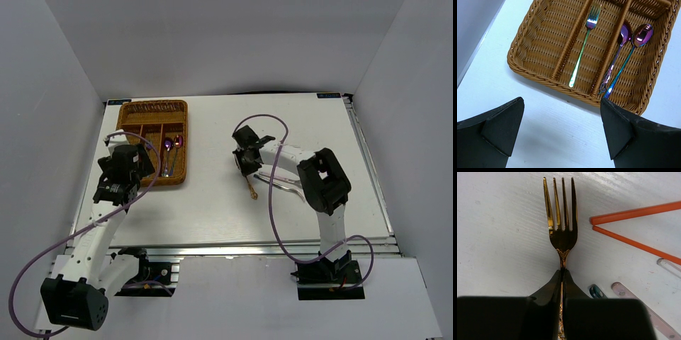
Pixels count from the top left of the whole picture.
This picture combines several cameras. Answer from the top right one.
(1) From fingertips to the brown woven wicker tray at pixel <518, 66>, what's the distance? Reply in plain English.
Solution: Looks like 15.4 cm.
